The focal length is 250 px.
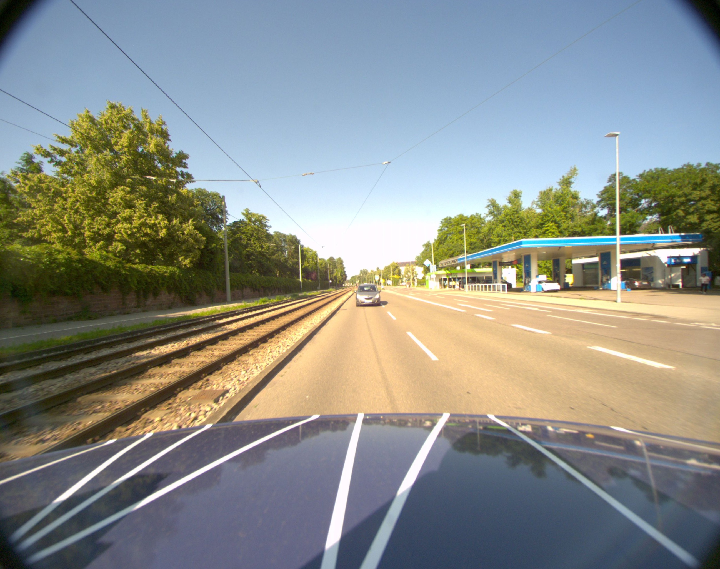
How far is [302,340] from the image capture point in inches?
298

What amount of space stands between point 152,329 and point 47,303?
522cm

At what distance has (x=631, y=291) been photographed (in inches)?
1056

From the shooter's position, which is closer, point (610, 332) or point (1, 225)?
point (610, 332)

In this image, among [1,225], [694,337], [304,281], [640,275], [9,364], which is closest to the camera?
[9,364]

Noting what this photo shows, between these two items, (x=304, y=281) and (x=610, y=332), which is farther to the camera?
(x=304, y=281)

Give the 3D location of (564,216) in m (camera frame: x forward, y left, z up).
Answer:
(49.63, -39.76, 13.99)

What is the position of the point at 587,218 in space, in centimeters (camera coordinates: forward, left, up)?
(5283, -4728, 1432)

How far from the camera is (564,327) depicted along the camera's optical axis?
28.9 ft

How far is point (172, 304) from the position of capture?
18395 mm

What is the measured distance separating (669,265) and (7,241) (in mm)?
65569

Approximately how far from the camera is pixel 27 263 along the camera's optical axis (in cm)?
1004

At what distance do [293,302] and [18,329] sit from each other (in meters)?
17.4

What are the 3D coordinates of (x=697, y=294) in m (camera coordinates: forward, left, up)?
(21.02, -27.98, -0.61)

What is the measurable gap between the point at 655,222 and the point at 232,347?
5755 cm

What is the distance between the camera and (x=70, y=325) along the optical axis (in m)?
11.4

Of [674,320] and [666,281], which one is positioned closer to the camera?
[674,320]

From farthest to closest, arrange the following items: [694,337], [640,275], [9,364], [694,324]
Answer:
[640,275], [694,324], [694,337], [9,364]

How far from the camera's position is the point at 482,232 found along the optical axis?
7439cm

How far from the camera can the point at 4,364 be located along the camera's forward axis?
5.86 metres

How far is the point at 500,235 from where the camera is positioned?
56.1m

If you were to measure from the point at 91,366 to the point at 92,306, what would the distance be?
427 inches

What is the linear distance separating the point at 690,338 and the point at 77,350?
57.3 ft
